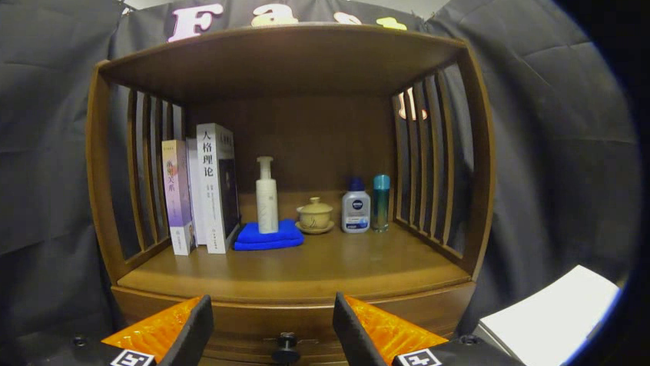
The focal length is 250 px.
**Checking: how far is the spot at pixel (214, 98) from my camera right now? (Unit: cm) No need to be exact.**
54 centimeters

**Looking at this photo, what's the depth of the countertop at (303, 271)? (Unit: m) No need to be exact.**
0.37 meters

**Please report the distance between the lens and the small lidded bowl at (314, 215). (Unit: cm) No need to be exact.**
54 centimeters

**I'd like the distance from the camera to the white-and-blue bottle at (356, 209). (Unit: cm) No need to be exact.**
56 centimeters

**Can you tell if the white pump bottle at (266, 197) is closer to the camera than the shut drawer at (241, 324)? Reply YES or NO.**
NO

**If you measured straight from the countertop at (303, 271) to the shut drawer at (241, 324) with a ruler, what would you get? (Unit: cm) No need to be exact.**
14 centimeters

